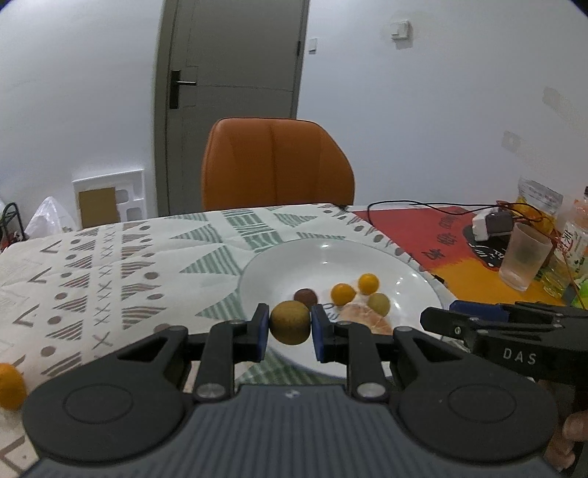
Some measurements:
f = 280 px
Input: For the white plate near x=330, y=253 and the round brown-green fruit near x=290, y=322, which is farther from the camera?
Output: The white plate
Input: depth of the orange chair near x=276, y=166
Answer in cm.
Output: About 77.8 cm
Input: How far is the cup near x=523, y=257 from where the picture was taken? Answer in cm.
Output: About 33.7 cm
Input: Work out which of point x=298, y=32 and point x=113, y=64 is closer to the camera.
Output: Point x=113, y=64
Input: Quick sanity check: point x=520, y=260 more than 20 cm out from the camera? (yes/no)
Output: Yes
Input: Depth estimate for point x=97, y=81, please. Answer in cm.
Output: About 100.8 cm
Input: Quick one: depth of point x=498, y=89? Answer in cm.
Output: About 53.8 cm
